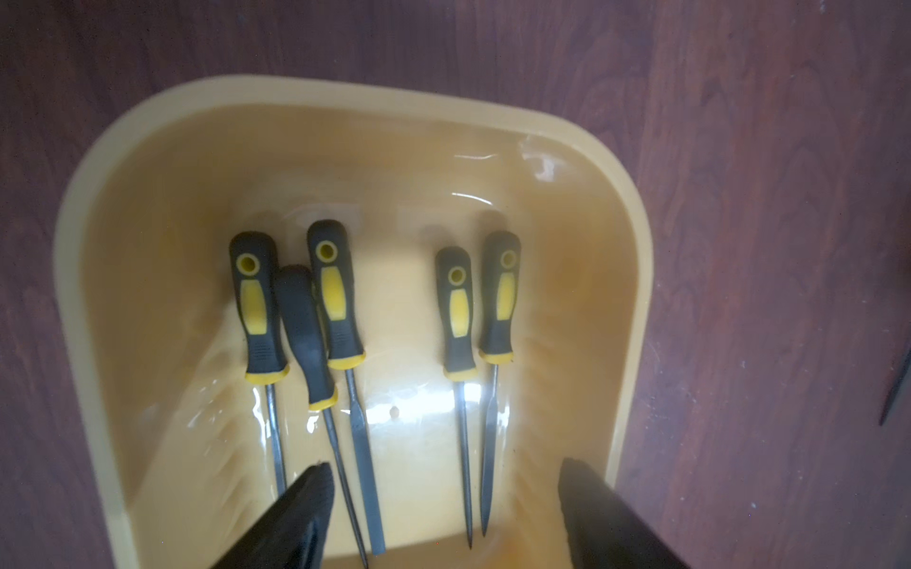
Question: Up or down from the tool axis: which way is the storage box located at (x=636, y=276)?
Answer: Up

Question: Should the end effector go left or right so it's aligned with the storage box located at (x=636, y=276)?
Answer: Right

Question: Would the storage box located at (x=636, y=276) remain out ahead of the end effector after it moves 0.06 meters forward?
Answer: No

